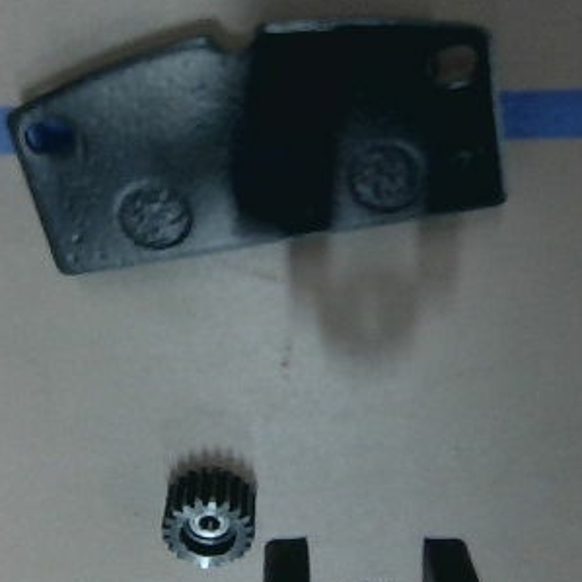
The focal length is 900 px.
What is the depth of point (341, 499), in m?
0.216
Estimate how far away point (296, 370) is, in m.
0.199
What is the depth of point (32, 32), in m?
0.164
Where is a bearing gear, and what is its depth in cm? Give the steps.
Position in the image: (209, 505)
Edges: (208, 468), (208, 567)
Size in pixels = 567 - 468 = 99 px
Real size ≈ 2.3 cm
Distance from the camera = focal length * real size / size in pixels = 900 * 2.3 / 99 = 20.9 cm
